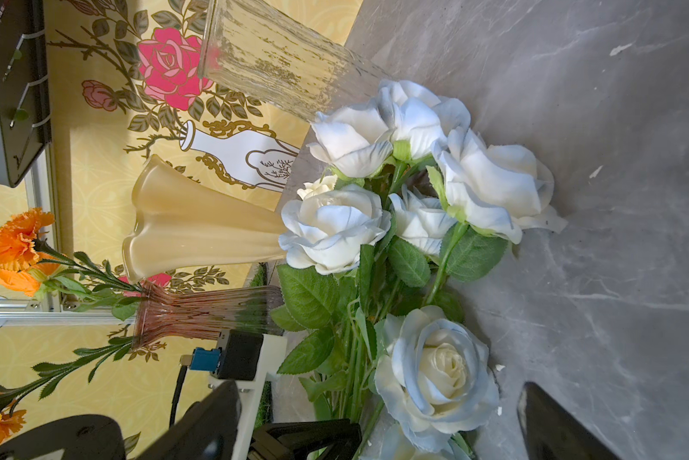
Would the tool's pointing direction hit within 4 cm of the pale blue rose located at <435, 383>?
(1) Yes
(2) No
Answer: 2
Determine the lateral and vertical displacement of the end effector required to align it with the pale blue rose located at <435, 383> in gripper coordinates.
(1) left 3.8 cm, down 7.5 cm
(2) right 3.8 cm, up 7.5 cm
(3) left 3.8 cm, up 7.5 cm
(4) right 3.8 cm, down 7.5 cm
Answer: 4
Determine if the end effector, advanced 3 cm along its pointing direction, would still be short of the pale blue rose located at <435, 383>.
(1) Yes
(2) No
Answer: 1
